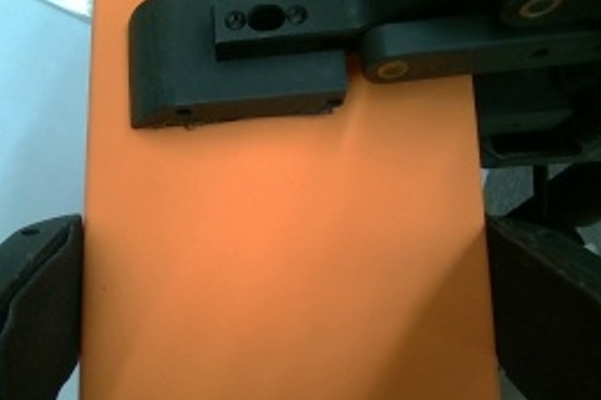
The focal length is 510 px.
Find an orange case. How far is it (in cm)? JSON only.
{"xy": [288, 363], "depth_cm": 8.2}
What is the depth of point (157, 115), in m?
0.09
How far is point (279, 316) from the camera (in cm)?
8.3
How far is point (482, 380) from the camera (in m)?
0.08
